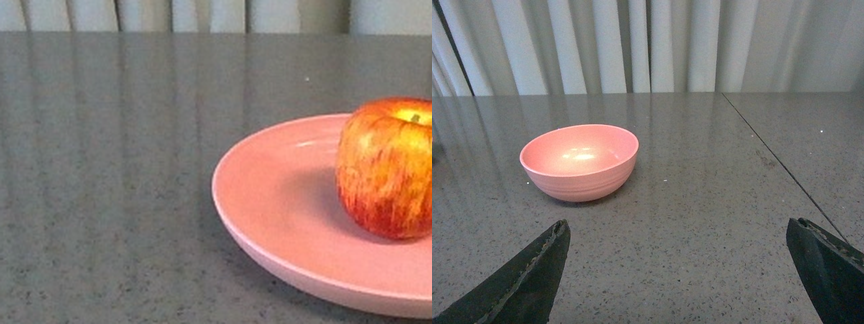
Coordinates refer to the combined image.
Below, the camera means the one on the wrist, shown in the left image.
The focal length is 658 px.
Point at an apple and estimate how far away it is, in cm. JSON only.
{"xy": [408, 166], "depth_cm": 30.1}
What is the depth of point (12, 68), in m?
0.603
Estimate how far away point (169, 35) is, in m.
0.706
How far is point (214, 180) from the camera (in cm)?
34.2
